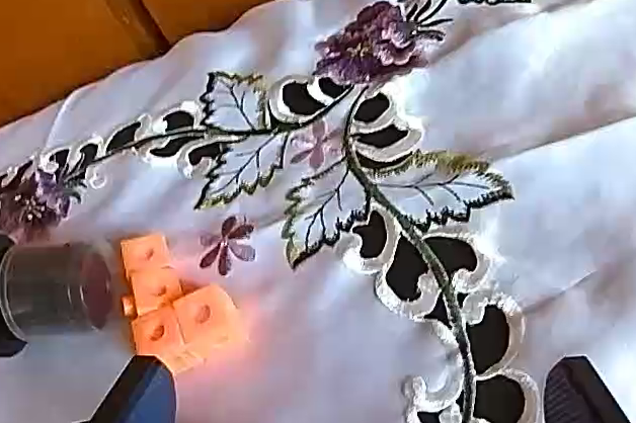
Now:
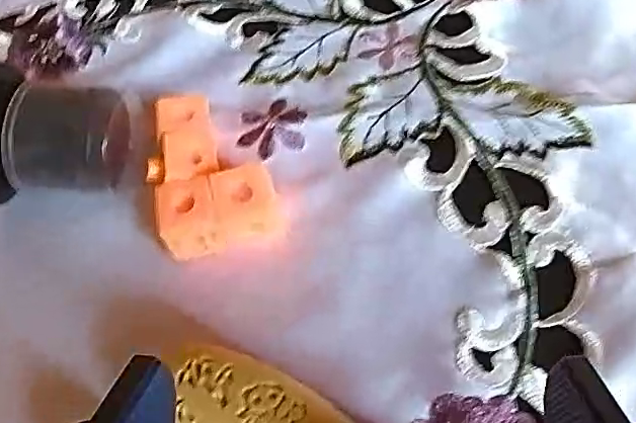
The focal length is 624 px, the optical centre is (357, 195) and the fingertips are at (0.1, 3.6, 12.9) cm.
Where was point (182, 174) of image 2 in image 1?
[150, 307]
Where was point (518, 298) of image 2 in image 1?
[455, 358]
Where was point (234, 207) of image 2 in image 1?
[198, 328]
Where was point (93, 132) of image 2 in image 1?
[71, 283]
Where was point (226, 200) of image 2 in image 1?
[190, 323]
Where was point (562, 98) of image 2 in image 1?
[477, 157]
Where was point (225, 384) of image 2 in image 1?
out of view
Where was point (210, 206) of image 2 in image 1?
[177, 331]
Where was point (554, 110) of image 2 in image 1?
[471, 171]
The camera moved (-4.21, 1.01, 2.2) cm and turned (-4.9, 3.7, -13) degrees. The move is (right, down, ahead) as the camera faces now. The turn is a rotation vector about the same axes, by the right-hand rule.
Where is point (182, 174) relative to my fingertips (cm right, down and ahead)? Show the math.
Match in image 1: (150, 307)
Lens distortion: too large to triangulate
Depth ≈ 21.0 cm
Right of the camera ≈ -6.1 cm
Down from the camera ≈ -0.7 cm
From the fingertips = (right, down, depth) − fingertips = (-6.1, -0.7, 21.0) − (0.1, 3.6, 12.9) = (-6.2, -4.3, 8.1) cm
Between the fingers? no
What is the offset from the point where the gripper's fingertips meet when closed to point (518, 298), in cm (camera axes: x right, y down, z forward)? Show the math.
Match in image 1: (455, 358)
Lens distortion: small
With the camera's turn undone = (455, 358) rotated by (4.9, -3.7, 13) degrees = (381, 315)
Shift in x = 381 − 518 = -137 px
Pixels from centre = 381 − 357 = 24 px
Depth = (focal length × move right − pixels from centre × move ahead) ÷ shift = (624 × (-4.21) − 24 × 2.2) ÷ (-137) = (-2627.04 − 52.8) ÷ (-137) = -2679.84 ÷ (-137) = 19.6 cm
Right of the camera ≈ 5.2 cm
Down from the camera ≈ 3.3 cm
From the fingertips = (right, down, depth) − fingertips = (5.2, 3.3, 19.6) − (0.1, 3.6, 12.9) = (5.1, -0.3, 6.7) cm
Between the fingers? no
